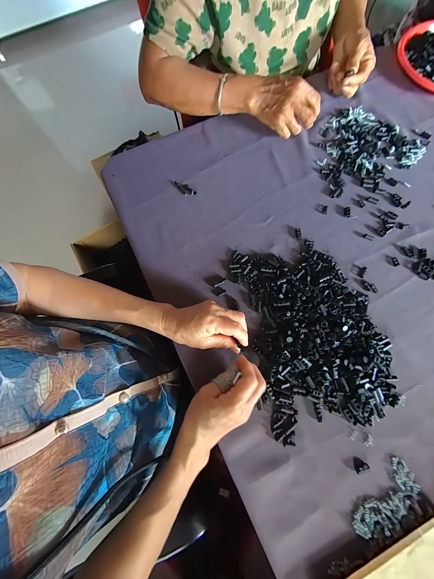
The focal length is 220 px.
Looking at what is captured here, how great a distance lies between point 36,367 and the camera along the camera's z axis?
0.606 feet

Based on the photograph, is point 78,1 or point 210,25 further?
point 78,1

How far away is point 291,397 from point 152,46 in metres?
0.641

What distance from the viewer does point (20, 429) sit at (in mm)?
164

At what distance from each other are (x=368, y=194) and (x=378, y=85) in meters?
0.303

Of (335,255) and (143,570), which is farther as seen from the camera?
(335,255)

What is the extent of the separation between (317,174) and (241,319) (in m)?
0.337

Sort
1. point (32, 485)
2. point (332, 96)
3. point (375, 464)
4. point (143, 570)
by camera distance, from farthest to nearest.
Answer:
point (332, 96)
point (375, 464)
point (143, 570)
point (32, 485)

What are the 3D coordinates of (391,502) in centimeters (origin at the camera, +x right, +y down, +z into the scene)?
(23.3, 28.2, 29.4)

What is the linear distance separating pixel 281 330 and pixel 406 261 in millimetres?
255

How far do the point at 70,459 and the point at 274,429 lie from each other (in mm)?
249

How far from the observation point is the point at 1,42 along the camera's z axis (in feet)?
4.783

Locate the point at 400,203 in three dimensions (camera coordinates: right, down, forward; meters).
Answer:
(0.339, -0.159, 0.409)

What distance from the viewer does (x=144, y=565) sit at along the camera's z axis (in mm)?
241

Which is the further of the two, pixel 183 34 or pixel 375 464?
pixel 183 34

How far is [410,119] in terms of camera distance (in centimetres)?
46.5

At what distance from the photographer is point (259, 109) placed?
0.418m

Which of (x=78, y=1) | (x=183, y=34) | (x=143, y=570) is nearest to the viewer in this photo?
(x=143, y=570)

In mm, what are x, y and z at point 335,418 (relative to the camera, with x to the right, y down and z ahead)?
(172, 187, 322)

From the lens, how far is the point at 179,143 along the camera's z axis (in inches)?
18.10

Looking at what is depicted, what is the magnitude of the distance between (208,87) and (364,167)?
13.24 inches

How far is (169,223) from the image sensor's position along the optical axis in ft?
1.352

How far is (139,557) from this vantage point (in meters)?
0.235
